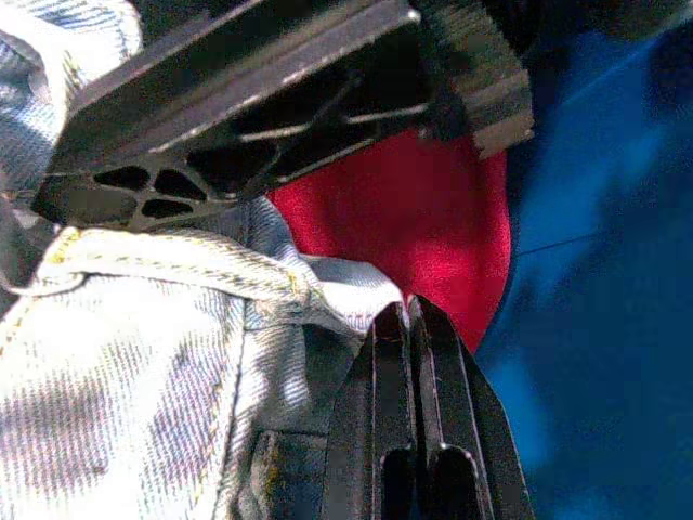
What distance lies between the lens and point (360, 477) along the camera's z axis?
64 millimetres

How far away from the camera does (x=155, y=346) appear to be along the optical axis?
0.083 metres

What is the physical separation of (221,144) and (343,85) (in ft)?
0.068

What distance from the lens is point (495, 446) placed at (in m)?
0.068

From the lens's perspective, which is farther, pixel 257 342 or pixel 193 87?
pixel 257 342

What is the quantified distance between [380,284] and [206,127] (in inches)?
3.11

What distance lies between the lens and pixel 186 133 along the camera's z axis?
0.066 meters

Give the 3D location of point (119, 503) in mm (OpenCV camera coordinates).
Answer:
(-40, 42, 76)

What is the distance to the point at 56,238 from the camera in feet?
0.290

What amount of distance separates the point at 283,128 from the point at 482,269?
0.159 metres

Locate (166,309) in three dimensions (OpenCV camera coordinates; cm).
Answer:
(-3.6, 1.0, 8.6)

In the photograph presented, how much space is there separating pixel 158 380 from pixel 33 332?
2.5 cm

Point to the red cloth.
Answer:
(422,217)

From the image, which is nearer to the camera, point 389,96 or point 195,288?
point 389,96

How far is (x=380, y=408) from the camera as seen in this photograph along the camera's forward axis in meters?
0.073

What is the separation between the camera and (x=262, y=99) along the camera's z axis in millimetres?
62

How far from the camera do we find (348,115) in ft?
0.215
